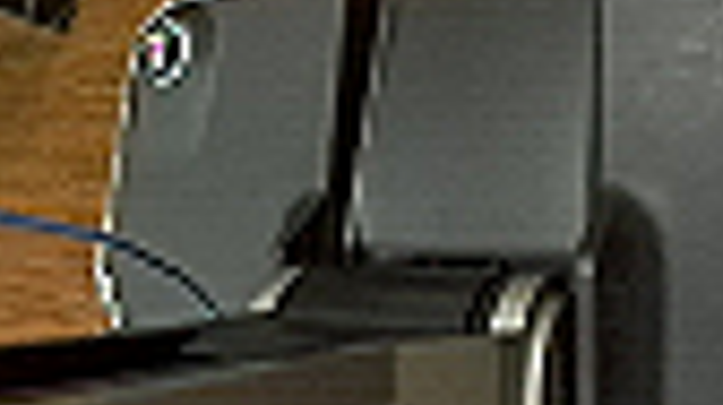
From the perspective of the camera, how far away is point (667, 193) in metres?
0.430

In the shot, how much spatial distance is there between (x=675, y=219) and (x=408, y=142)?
0.671 ft

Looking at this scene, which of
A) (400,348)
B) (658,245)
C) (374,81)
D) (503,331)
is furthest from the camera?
(374,81)

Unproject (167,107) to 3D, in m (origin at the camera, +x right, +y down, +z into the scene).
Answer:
(-0.164, -0.081, 0.658)

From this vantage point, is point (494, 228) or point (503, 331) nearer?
point (503, 331)

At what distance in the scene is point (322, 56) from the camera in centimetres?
57.8

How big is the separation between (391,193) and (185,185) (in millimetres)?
178

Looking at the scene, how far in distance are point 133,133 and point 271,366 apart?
18.39 inches

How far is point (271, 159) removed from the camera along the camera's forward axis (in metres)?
0.585

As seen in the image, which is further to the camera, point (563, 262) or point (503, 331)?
point (563, 262)

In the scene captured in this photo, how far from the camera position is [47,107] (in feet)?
3.666

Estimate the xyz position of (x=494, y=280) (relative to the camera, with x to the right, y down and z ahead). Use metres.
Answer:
(0.069, 0.040, 0.404)

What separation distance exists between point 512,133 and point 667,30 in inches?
4.74

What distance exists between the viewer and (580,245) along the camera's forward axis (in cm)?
46.6

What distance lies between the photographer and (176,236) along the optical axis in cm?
62.7

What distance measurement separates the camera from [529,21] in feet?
1.771

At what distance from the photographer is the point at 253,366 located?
247 millimetres

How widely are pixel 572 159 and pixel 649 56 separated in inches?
3.19

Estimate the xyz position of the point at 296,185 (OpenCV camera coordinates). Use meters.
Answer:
(-0.047, -0.013, 0.566)

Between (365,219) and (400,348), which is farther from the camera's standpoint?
(365,219)

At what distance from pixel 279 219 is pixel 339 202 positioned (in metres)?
0.047

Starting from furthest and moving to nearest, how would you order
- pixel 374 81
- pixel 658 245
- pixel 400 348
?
1. pixel 374 81
2. pixel 658 245
3. pixel 400 348

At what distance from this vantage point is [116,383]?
0.205 m
